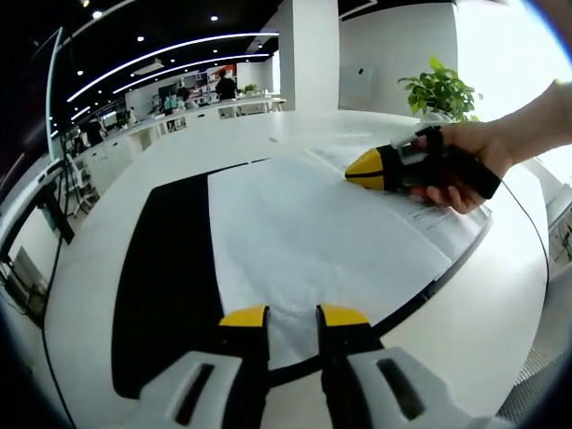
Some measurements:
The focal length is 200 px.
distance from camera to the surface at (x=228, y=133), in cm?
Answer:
57.0 centimetres
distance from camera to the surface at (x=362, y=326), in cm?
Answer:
7.8 centimetres
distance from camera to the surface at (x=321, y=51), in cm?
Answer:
210.1 centimetres
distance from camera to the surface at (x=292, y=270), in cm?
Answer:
14.7 centimetres
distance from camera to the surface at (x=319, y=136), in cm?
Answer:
47.8 centimetres
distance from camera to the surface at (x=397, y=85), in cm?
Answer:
205.2 centimetres
